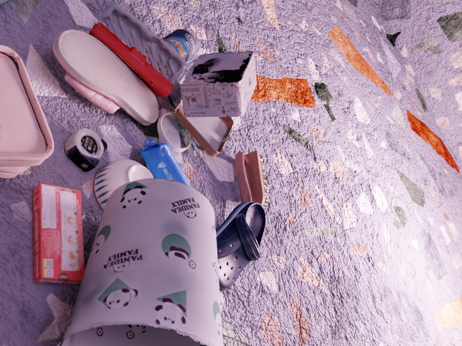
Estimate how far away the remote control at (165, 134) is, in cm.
105.5
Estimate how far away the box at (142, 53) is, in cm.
102.6
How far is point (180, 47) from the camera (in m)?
1.09
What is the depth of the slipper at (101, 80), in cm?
96.5
